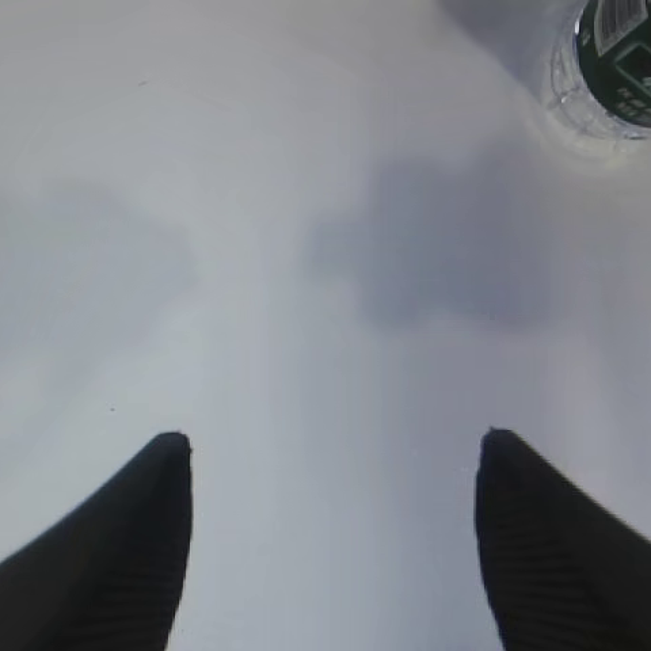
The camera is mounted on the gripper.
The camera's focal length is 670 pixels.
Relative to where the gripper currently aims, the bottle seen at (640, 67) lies 9.6 cm to the right and 6.6 cm up.
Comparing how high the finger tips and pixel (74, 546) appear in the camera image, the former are higher.
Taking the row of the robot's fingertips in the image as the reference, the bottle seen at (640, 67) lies above it.
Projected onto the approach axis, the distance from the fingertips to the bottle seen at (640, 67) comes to 12.3 cm.
